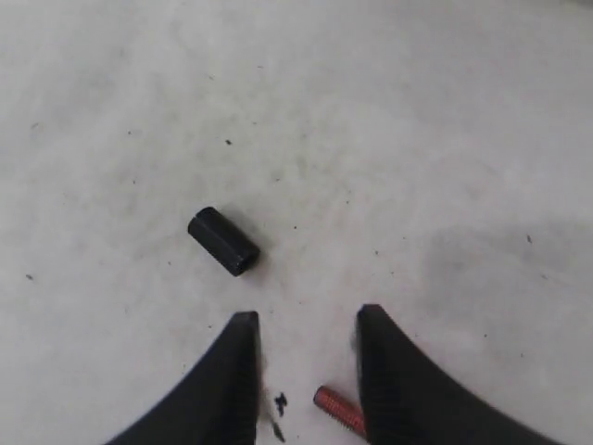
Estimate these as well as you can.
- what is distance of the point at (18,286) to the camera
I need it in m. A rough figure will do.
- 0.28 metres
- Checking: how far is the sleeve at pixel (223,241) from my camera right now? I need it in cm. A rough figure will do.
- 23 centimetres
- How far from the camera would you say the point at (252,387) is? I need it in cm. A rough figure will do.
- 10 centimetres
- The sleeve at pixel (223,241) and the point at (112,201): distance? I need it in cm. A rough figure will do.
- 8 centimetres
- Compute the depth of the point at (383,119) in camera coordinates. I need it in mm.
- 220 millimetres
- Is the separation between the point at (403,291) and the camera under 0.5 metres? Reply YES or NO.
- YES
